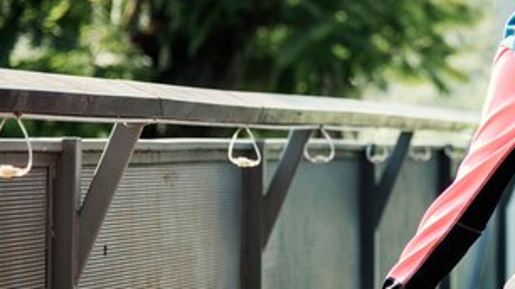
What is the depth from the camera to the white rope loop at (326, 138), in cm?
455.5
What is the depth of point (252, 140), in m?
3.631
